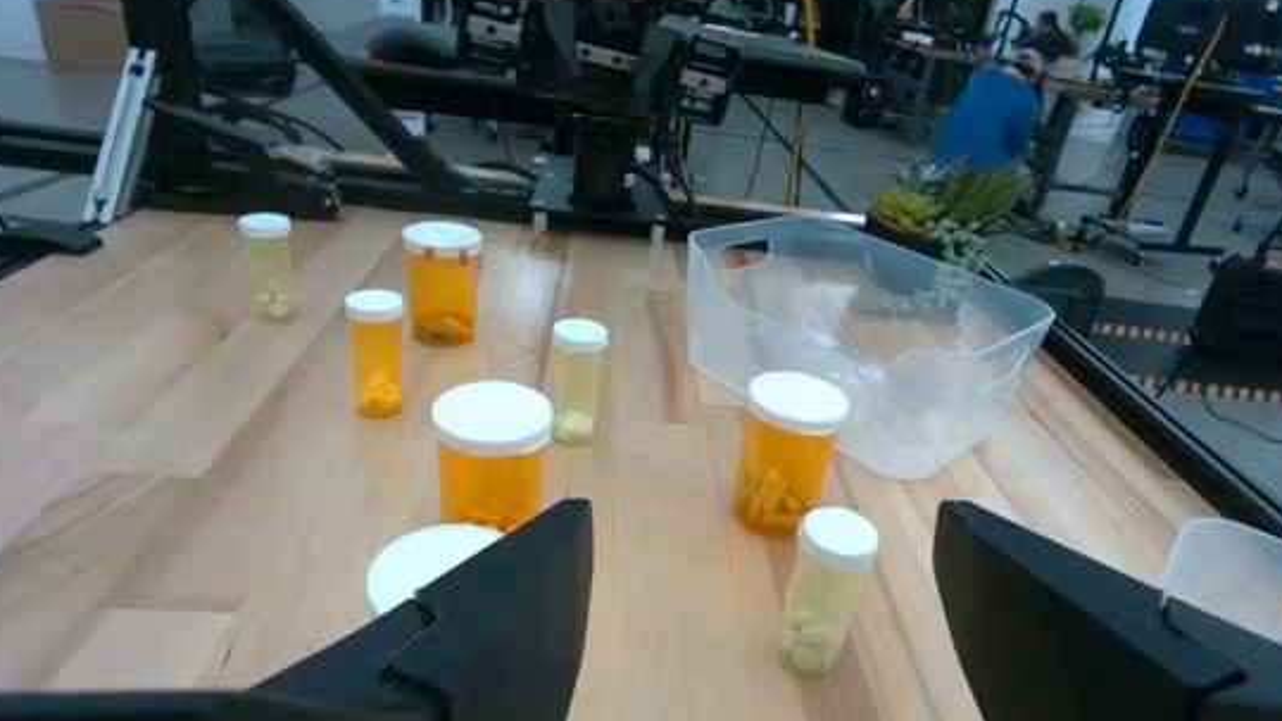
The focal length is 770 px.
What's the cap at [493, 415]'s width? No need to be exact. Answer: about 5cm
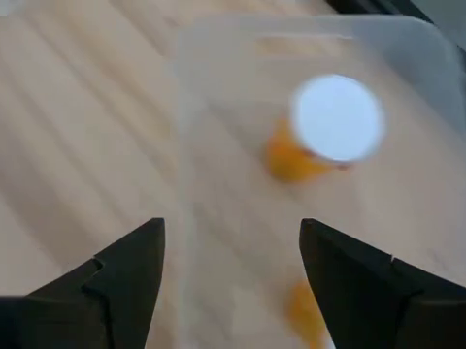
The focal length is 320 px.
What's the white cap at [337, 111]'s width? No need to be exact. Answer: about 5cm
